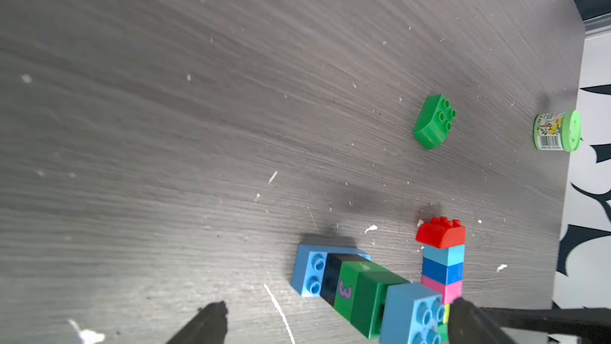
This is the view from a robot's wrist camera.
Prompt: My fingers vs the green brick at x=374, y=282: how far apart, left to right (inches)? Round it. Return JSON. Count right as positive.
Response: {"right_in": 1}

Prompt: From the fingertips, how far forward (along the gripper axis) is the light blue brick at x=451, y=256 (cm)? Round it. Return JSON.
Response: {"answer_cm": 15}

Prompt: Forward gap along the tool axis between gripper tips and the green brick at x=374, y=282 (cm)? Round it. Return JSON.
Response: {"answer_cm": 6}

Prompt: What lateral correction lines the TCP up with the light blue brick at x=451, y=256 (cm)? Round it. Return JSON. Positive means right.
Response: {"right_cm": 12}

